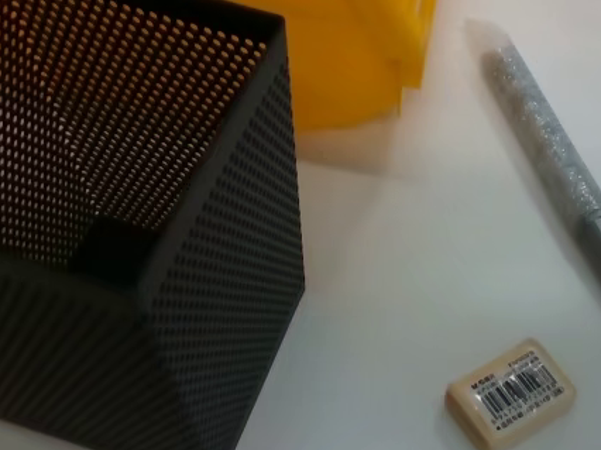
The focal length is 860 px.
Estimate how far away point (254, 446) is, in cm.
24.7
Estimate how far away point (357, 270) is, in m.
0.279
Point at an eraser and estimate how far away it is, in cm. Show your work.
Pixel: (519, 392)
Edge pixels: (462, 428), (558, 366)
Size in pixels = sqrt((558 - 462)^2 + (428 - 366)^2) = 114 px
True size: about 3.3 cm
Depth = focal length * true size / size in pixels = 860 * 3.3 / 114 = 24.9 cm
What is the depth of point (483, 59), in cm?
32.1
